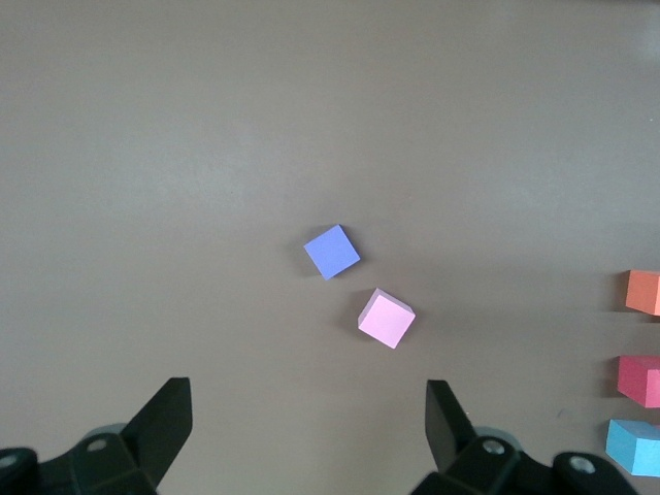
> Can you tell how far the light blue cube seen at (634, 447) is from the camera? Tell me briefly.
I'd say 60.8 cm.
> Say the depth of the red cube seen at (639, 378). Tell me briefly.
That's 60.7 cm.
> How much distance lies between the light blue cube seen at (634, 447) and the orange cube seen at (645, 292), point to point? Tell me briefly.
Looks like 23.8 cm.
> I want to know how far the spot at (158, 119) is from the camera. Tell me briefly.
62.6 cm.
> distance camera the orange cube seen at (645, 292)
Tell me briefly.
Approximately 60.8 cm.
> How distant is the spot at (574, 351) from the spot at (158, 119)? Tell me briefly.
It's about 77.3 cm.
